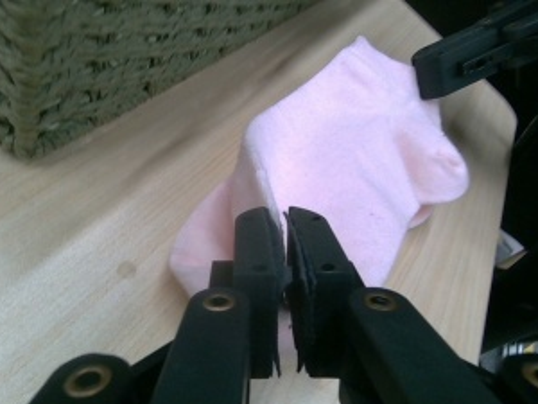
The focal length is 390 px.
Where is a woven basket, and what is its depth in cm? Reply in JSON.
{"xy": [83, 61], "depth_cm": 11.4}
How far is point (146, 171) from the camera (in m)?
0.15
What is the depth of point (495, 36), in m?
0.19
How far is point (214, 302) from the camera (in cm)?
7.3
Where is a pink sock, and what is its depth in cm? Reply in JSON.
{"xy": [363, 151], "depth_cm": 18.3}
